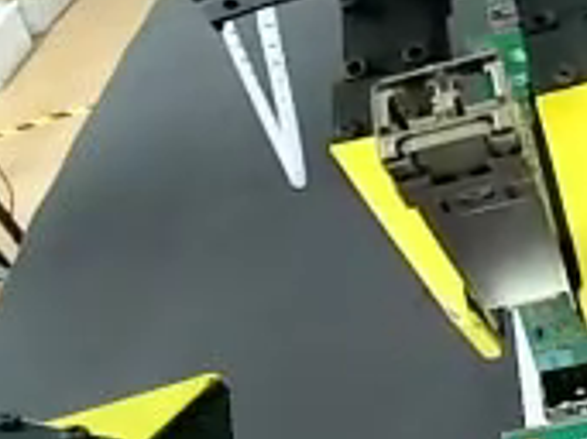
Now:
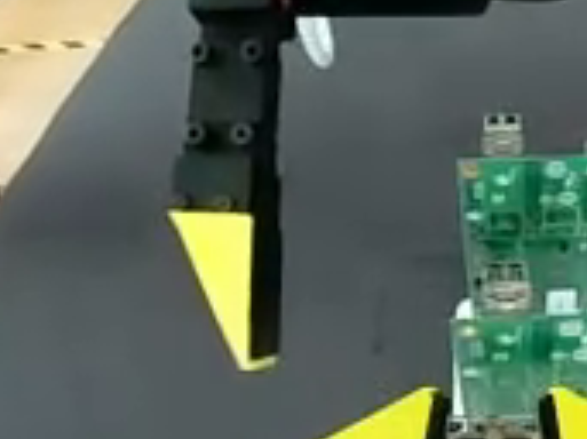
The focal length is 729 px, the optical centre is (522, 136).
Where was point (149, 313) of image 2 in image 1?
[188, 307]
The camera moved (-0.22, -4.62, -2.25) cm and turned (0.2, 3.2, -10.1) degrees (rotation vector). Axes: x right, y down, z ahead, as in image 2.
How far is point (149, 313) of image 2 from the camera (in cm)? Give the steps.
Match in image 1: (188, 307)
Lens distortion: too large to triangulate
Depth by eye ≈ 39.8 cm
